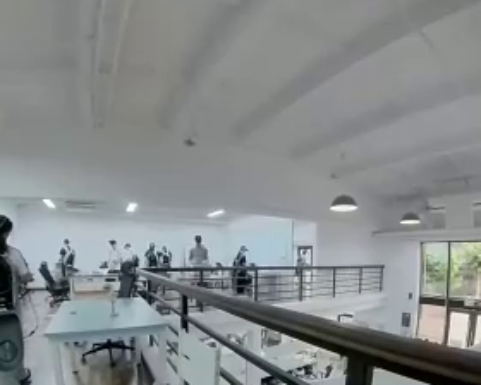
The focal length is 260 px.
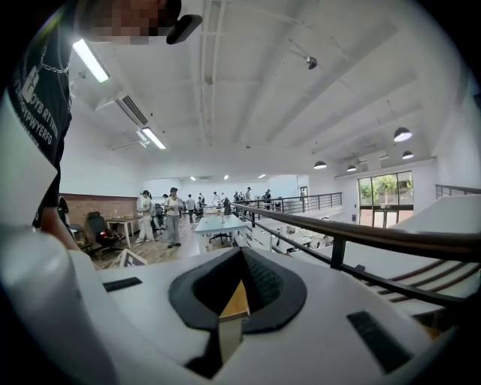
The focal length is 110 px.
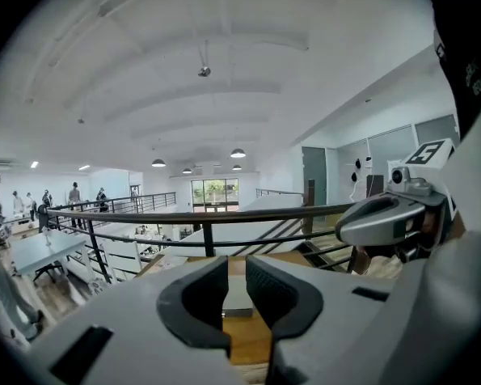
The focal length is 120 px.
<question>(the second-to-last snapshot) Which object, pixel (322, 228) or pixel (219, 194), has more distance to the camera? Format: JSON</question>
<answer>{"result": "pixel (219, 194)"}</answer>
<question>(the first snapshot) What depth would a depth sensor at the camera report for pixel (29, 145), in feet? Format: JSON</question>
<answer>{"result_ft": 12.5}</answer>
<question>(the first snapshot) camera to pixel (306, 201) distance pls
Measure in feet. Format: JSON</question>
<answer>{"result_ft": 20.1}</answer>
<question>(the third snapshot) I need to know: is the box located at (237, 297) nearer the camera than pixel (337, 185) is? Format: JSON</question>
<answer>{"result": true}</answer>
